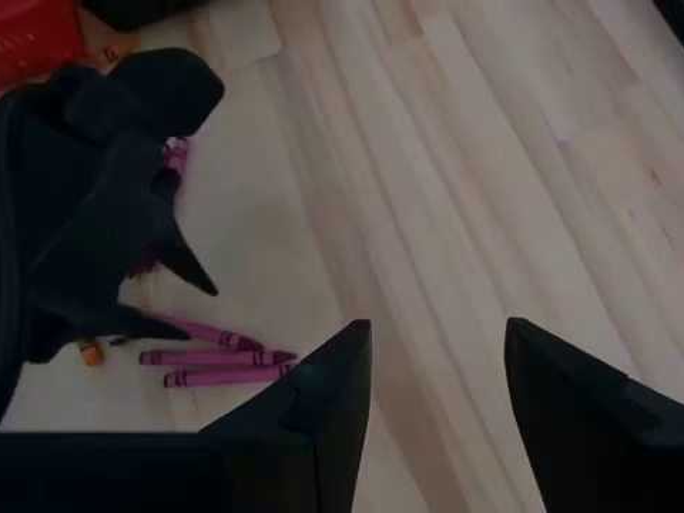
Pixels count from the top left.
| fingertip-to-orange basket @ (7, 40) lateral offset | left by 26 cm |
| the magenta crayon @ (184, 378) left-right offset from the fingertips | left by 13 cm |
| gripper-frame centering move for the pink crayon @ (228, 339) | left by 11 cm, down by 8 cm |
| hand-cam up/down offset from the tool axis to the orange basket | up by 8 cm |
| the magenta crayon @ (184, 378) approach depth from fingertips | 13 cm |
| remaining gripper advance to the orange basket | 23 cm |
